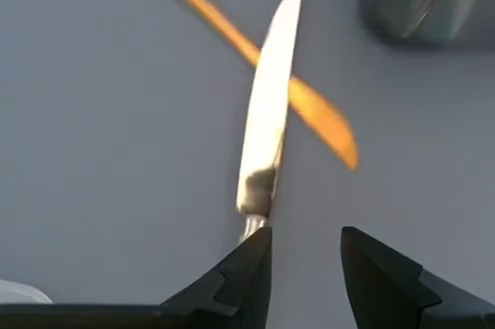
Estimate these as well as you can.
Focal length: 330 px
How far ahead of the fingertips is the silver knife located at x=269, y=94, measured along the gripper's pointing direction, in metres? 0.079m
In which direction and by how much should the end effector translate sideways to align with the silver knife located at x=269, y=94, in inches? Left by 0.5in
